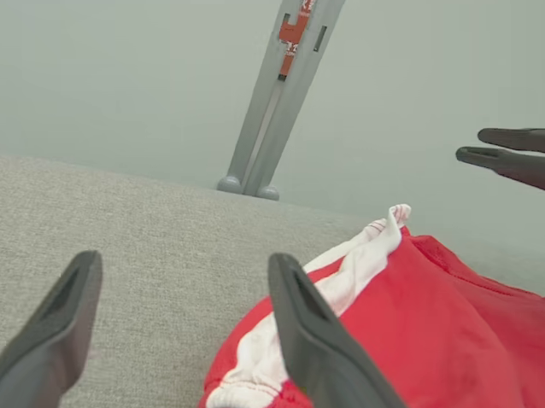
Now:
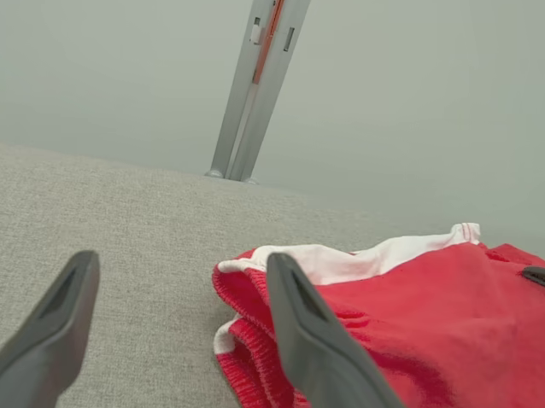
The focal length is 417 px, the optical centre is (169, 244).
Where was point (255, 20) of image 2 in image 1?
[285, 16]
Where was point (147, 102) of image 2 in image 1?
[162, 102]
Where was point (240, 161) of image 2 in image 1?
[259, 167]
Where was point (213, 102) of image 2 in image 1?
[233, 104]
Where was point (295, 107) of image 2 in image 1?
[321, 111]
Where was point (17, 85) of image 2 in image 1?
[20, 80]
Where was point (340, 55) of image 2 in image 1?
[373, 57]
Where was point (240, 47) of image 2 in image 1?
[266, 45]
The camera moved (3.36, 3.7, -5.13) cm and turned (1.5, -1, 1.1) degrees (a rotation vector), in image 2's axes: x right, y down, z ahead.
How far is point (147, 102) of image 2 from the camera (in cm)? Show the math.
In image 1: (162, 102)
Lens distortion: small
Corrected for the turn = (162, 102) rotated by (-1.5, 1, -1.1) degrees = (167, 114)
Shift in x = 167 − 147 = 20 px
Pixels from centre = 167 − 169 = -2 px
Depth = (focal length × move right − pixels from centre × move ahead) / shift = (417 × 3.36 − (-2) × (-5.13)) / 20 = (1401.12 − 10.26) / 20 = 1390.86 / 20 = 69.5 cm
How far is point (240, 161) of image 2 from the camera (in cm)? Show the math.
In image 1: (259, 167)
Lens distortion: small
Corrected for the turn = (259, 167) rotated by (-1.5, 1, -1.1) degrees = (265, 176)
Shift in x = 265 − 240 = 25 px
Pixels from centre = 265 − 169 = 96 px
Depth = (focal length × move right − pixels from centre × move ahead) / shift = (417 × 3.36 − 96 × (-5.13)) / 25 = (1401.12 − (-492.48)) / 25 = 1893.6 / 25 = 75.7 cm
